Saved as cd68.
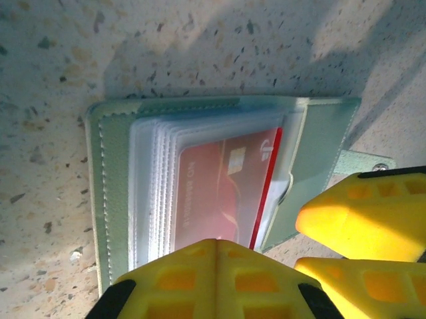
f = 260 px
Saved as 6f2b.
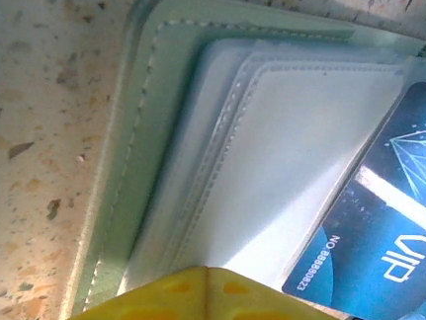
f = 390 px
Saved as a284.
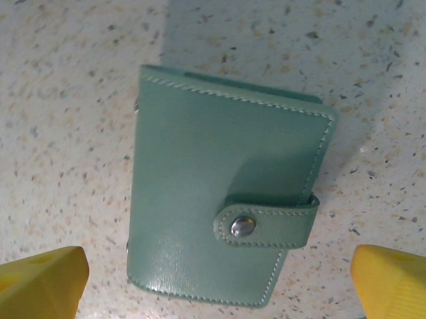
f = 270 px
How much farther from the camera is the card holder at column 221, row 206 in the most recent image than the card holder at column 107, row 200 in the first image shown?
1.0 in
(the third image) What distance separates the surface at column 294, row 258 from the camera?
5.5 in
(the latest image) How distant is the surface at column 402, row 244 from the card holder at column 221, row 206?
3.8 in
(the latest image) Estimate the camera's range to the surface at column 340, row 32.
4.0 in
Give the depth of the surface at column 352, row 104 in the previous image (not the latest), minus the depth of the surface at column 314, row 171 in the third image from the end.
-3.0 in
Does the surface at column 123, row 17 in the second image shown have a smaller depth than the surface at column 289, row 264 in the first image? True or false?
true
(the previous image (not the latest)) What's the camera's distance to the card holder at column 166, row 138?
2.6 in
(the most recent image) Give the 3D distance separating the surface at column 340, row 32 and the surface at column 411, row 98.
1.6 in
